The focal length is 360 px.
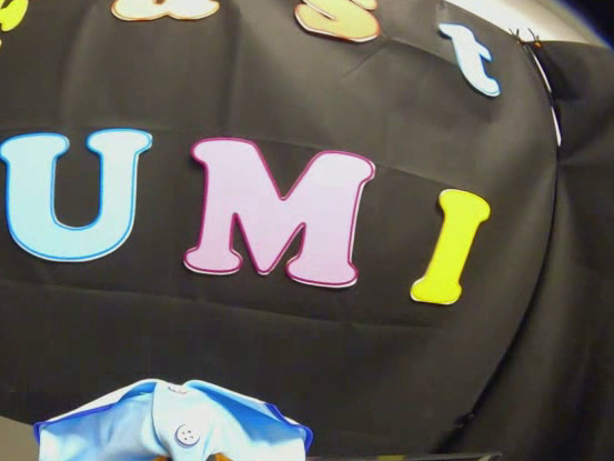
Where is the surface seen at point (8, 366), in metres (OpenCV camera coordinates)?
(-0.838, 0.414, 0.706)

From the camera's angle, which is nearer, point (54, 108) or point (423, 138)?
point (54, 108)

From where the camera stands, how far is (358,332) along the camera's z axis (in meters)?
0.885

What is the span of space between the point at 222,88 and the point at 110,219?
43.3 centimetres

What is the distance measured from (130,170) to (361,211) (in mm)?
529

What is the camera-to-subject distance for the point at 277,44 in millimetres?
780

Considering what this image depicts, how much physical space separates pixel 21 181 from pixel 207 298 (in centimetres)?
56.9

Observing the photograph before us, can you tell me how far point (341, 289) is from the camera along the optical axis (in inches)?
33.91

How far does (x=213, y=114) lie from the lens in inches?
30.24

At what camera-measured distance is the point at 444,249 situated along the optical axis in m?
0.908

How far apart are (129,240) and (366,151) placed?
0.598 m

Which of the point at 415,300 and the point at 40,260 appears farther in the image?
the point at 415,300

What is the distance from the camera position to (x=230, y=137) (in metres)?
0.781

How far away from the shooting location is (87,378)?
0.761 m

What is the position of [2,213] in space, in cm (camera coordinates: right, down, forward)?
(-72.5, -9.5, 67.3)

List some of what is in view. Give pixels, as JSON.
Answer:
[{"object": "light blue garment", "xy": [142, 439]}]

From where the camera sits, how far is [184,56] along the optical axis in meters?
0.740
